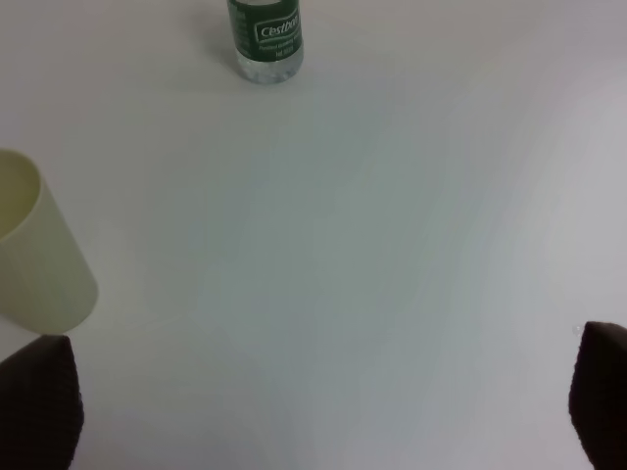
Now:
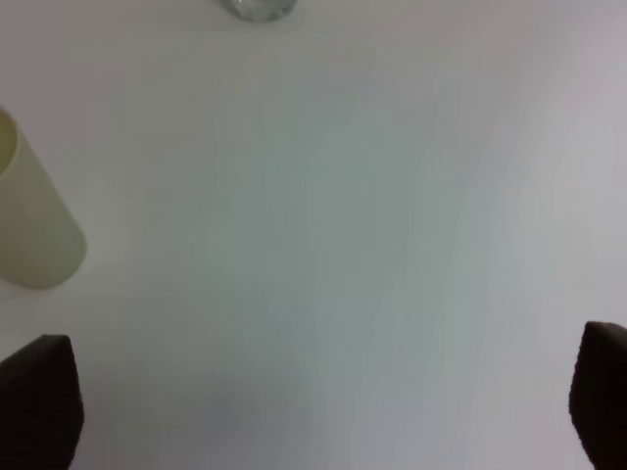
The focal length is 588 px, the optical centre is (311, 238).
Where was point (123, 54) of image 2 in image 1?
[138, 113]
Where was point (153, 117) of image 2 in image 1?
[165, 171]
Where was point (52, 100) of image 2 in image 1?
[69, 155]
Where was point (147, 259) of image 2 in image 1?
[156, 305]
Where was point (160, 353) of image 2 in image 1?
[166, 398]
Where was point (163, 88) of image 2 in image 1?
[175, 145]
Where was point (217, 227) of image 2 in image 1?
[225, 274]
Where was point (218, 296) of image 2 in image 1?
[225, 341]
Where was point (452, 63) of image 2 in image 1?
[448, 122]
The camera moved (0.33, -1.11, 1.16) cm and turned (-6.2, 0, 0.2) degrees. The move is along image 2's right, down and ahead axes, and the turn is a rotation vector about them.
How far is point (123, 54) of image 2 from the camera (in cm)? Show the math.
In image 1: (138, 113)
Lens distortion: small
Corrected for the turn = (138, 113) rotated by (6.2, 0, -0.2) degrees = (132, 45)
Shift in x = 132 - 123 = 9 px, too small to triangulate
Depth by eye ≈ 46.4 cm
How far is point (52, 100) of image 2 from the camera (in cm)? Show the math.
In image 1: (69, 155)
Lens distortion: small
Corrected for the turn = (69, 155) rotated by (6.2, 0, -0.2) degrees = (63, 90)
Shift in x = 63 - 52 = 11 px
Pixels from centre = 63 - 311 = -248 px
Depth = (focal length × move right - pixels from centre × move ahead) / shift = (588 × 0.33 - (-248) × 1.16) / 11 = (194.04 - (-287.68)) / 11 = 481.72 / 11 = 43.8 cm
